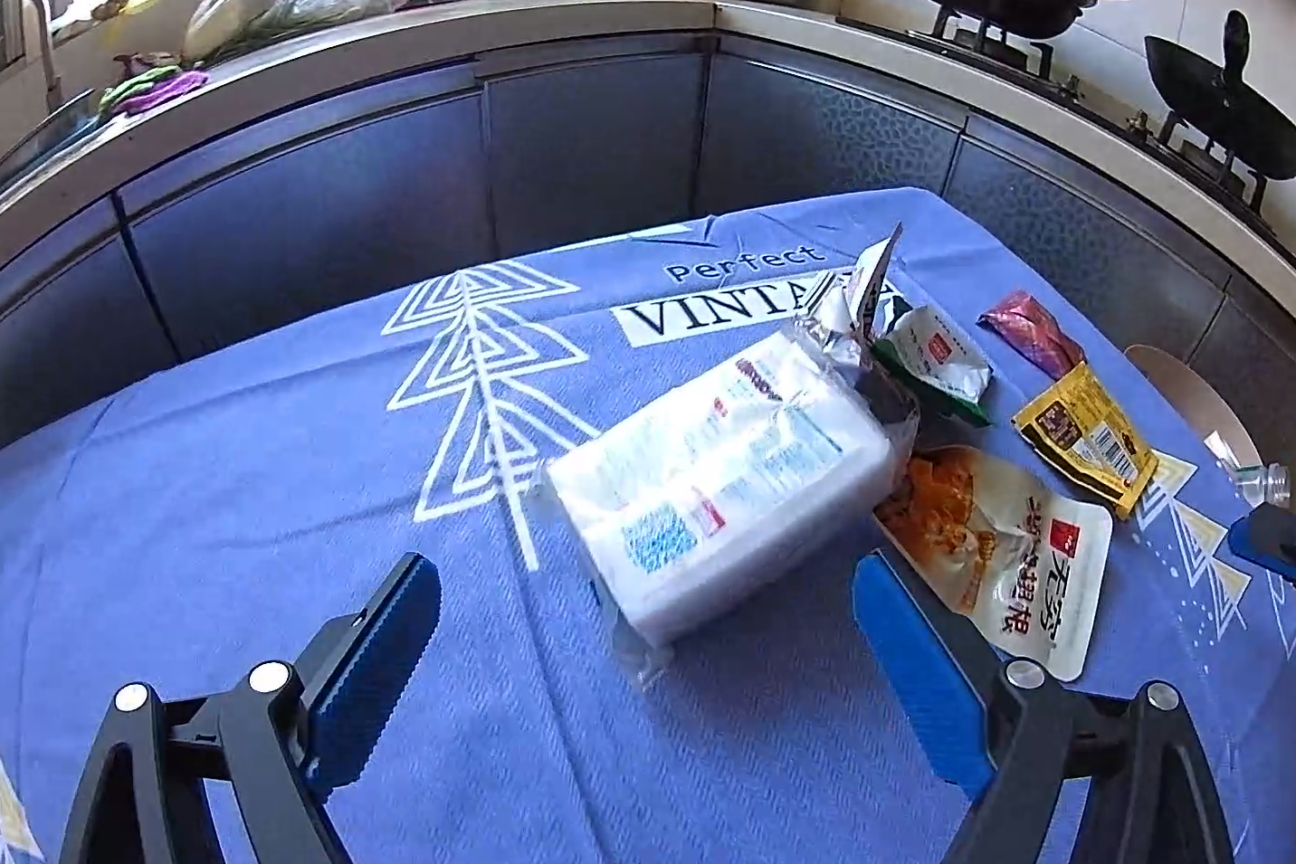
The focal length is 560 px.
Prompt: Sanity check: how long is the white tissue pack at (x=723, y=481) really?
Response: 3.6 in

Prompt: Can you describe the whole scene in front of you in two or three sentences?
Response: I'm looking at a kitchen table covered with a blue cloth printed with white tree shapes and lettering. A white plastic-wrapped pack lies in the middle, with several colourful food packets and wrappers to its right. Behind the table are dark cabinets, a light countertop and black pans on a stove.

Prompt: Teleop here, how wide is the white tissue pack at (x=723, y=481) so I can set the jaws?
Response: 2.6 in

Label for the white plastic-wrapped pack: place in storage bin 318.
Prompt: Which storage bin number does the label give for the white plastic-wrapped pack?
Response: The label says it should go in storage bin 318.

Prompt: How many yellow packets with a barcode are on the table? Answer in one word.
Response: One

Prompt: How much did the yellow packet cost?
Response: I can't tell the price of the yellow packet from this photo.

